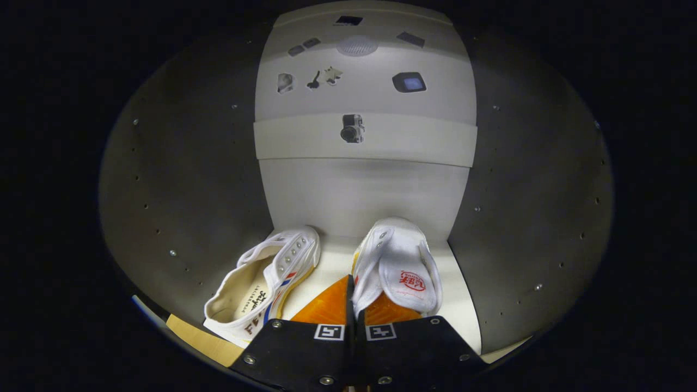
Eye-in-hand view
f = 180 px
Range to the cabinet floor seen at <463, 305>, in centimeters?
The depth is 16.2 centimeters.
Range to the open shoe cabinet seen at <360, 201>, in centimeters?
The depth is 27.7 centimeters.
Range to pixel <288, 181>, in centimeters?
The depth is 27.6 centimeters.
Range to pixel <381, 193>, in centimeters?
The depth is 26.5 centimeters.
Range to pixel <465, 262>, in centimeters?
The depth is 21.0 centimeters.
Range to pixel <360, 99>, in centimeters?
The depth is 20.6 centimeters.
